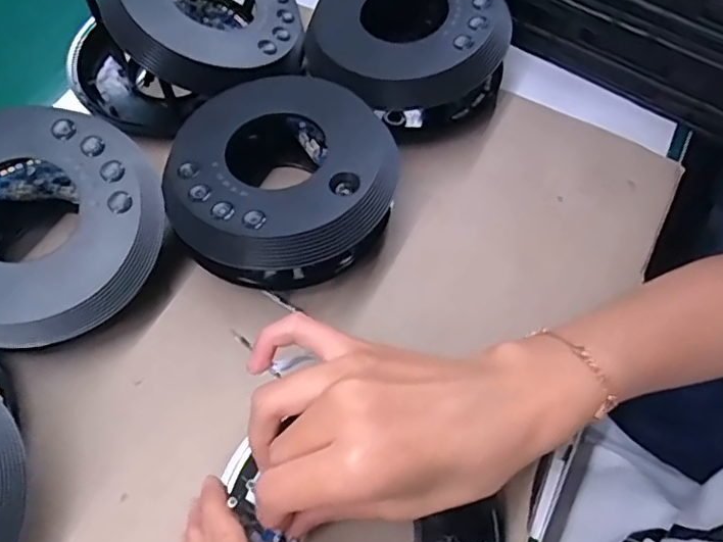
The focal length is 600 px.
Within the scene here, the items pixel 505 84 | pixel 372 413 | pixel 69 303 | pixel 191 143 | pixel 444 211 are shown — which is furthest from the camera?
pixel 505 84

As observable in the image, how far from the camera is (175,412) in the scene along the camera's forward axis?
12.42 inches

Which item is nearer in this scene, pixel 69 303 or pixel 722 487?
pixel 69 303

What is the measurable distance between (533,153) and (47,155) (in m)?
0.291

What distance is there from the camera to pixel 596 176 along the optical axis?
39.4cm

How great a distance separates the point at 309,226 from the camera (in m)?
0.293

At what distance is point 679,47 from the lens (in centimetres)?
37.2

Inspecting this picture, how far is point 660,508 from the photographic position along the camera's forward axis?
1.327 ft

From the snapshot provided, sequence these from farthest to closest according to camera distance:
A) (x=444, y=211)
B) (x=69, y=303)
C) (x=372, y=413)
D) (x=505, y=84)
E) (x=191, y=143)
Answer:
(x=505, y=84) > (x=444, y=211) > (x=191, y=143) > (x=69, y=303) > (x=372, y=413)

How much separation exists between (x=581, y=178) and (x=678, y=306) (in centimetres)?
11.9

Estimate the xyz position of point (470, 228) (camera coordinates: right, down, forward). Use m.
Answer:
(0.068, -0.027, 0.376)

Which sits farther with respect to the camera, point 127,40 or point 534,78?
point 534,78

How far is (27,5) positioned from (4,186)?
93.7cm

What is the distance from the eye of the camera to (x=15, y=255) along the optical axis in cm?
34.4

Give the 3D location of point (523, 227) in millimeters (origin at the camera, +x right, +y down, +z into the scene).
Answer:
(102, -28, 377)

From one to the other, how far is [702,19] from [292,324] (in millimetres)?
302

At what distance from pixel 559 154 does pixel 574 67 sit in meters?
0.077

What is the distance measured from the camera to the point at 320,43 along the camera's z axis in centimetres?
36.6

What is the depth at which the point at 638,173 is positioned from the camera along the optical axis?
0.391 meters

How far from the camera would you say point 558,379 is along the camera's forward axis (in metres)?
0.255

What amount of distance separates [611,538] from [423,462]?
0.817 feet

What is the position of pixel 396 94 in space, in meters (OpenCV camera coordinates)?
(0.021, -0.105, 0.355)

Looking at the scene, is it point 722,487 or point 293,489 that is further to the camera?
point 722,487
